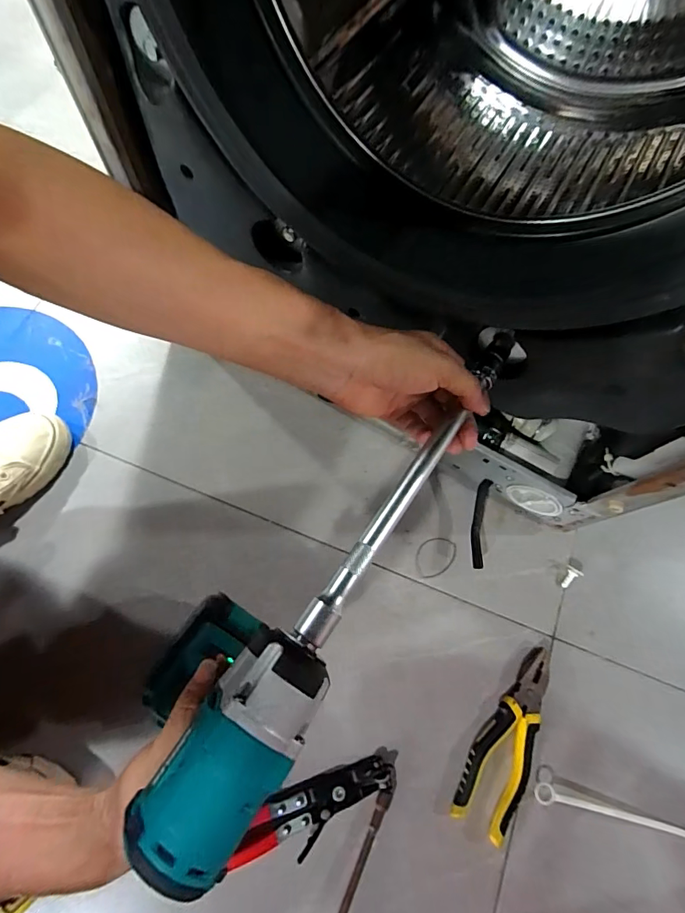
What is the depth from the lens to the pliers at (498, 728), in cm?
47.8
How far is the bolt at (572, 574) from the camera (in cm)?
54.0
